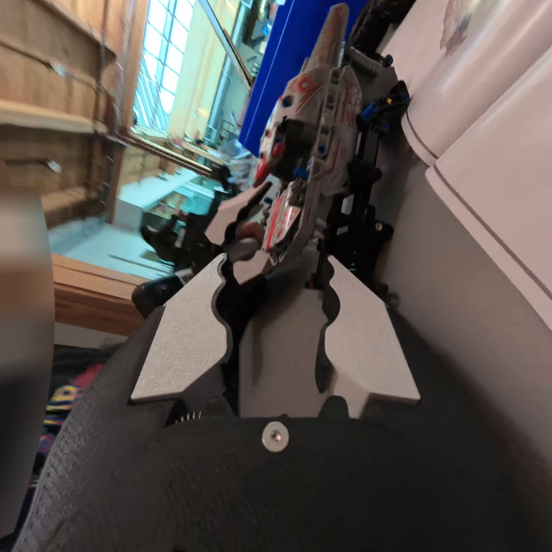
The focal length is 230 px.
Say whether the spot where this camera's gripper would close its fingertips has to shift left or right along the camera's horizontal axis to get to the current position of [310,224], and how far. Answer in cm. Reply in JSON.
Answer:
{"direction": "right", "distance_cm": 2.1}

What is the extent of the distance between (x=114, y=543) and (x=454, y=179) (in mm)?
151

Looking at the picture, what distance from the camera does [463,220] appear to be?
9.5cm

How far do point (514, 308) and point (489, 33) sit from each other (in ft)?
0.475

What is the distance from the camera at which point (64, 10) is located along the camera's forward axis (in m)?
2.770

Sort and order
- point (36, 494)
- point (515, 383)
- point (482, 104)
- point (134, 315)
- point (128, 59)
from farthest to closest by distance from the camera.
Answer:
point (128, 59) > point (134, 315) > point (482, 104) > point (515, 383) > point (36, 494)

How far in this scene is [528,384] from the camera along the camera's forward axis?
7.4 centimetres

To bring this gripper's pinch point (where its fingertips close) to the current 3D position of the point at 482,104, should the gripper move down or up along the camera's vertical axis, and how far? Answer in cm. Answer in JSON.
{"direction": "up", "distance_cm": 6.7}

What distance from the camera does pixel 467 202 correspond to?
0.095 m

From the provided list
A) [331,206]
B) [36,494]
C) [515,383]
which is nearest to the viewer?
[36,494]

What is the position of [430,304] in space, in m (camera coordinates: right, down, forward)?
(0.074, 0.014, 0.111)

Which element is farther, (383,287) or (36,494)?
(383,287)

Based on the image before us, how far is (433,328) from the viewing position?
0.351ft

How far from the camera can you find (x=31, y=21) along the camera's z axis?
2.700 metres

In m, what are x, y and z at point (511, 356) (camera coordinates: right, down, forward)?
(0.081, 0.028, 0.080)

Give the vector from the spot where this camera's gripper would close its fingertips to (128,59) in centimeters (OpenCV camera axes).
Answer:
(-255.1, -373.3, 386.4)

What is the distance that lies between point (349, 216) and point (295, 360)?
13.4 centimetres

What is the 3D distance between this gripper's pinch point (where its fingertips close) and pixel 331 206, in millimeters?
51

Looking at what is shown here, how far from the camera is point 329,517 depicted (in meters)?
0.040

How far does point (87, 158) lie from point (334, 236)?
6.058 m

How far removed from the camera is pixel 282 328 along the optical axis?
261 mm

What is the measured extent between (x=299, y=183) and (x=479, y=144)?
8.3 cm

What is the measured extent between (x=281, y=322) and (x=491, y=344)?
0.198 meters

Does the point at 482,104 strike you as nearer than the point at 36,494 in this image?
No

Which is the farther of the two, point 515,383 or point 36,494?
point 515,383

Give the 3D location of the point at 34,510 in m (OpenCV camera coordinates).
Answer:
(-0.045, 0.043, 0.043)

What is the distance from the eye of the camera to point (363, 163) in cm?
14.3
